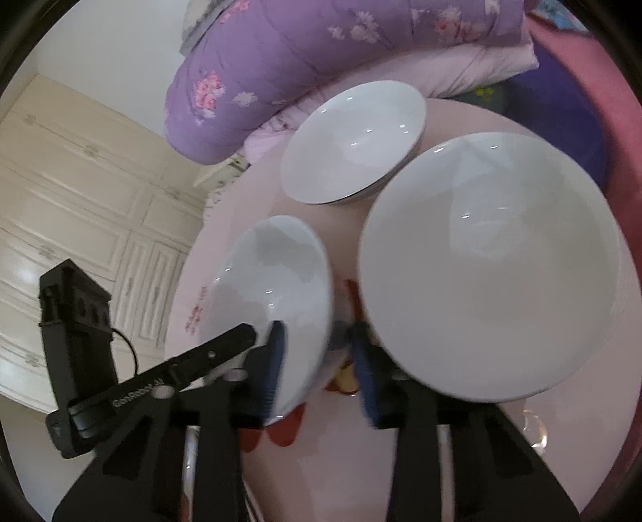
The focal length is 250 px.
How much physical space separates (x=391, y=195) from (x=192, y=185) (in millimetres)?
2074

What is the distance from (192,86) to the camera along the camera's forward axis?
438mm

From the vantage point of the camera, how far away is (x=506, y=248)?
97 millimetres

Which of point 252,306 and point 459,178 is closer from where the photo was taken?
point 459,178

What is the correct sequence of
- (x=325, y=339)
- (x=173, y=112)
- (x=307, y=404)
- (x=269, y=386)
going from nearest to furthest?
(x=269, y=386), (x=325, y=339), (x=307, y=404), (x=173, y=112)

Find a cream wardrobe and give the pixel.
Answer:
[80,181]

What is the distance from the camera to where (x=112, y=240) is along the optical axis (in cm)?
129.7

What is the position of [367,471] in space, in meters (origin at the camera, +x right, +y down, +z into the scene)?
(0.035, 0.141, 0.121)

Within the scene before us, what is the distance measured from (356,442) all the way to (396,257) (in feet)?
0.42

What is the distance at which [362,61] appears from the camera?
13.36 inches

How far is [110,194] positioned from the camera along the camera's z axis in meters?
1.27

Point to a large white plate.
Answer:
[494,264]

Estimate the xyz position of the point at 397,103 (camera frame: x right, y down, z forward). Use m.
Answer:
(0.059, -0.115, 0.144)

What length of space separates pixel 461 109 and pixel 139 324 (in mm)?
1971

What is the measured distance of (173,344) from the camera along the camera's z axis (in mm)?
365

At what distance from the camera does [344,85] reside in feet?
1.46

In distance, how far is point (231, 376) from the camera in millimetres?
76

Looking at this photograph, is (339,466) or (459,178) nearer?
(459,178)

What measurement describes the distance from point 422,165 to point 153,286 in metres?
1.90
